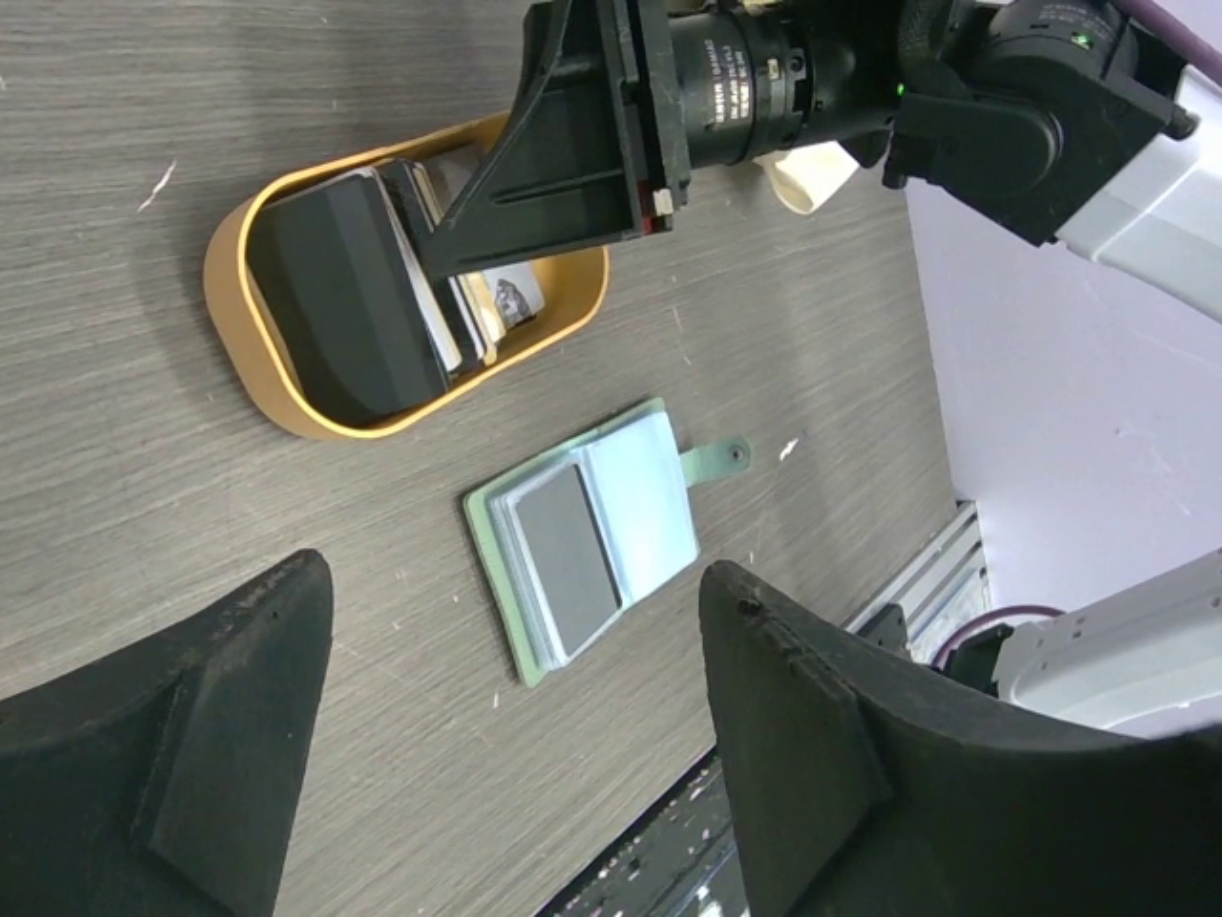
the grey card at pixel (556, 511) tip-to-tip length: 86 millimetres
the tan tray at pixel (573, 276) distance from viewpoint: 410 millimetres
